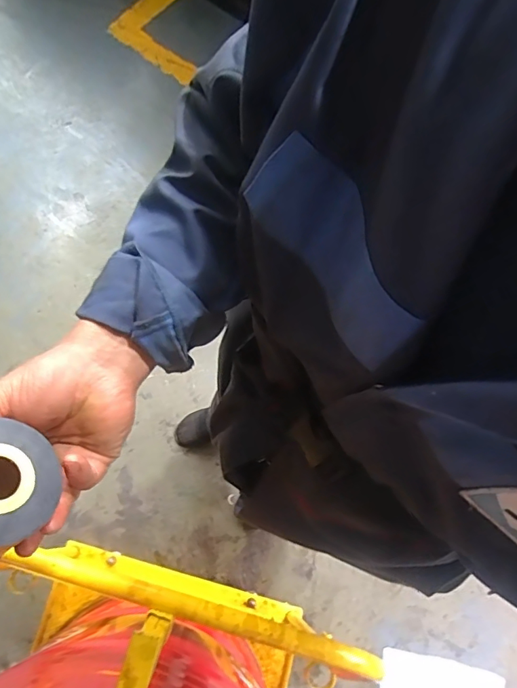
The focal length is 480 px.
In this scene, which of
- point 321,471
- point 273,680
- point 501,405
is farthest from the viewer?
point 273,680

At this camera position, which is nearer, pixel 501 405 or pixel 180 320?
pixel 501 405

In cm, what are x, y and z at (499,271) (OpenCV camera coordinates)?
(9.6, -2.6, 21.6)

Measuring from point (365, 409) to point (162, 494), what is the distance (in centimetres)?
112.2

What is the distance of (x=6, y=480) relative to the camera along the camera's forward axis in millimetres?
241

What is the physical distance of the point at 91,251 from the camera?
1.593 meters

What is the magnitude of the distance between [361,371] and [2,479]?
0.213 meters

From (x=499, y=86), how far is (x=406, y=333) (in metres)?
0.106

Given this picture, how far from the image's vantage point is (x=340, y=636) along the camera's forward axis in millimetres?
1201

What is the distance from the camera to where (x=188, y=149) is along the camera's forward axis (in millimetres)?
376

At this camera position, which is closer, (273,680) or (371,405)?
(371,405)

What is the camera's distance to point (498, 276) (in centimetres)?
21.7

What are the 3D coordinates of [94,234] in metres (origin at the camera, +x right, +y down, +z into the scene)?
(-0.560, -0.345, 1.594)

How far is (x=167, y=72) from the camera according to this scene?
1.854 meters

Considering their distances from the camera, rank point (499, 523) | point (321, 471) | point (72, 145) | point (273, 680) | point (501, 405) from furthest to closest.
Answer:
point (72, 145) → point (273, 680) → point (321, 471) → point (499, 523) → point (501, 405)

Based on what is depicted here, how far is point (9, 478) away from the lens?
9.53 inches

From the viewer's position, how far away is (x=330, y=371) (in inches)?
12.18

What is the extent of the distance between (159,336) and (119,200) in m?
1.403

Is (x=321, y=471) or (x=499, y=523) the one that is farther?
(x=321, y=471)

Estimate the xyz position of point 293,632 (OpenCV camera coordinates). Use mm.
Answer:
(37, 340, 525)

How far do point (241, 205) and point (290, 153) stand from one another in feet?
0.211

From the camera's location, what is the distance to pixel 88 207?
1612mm
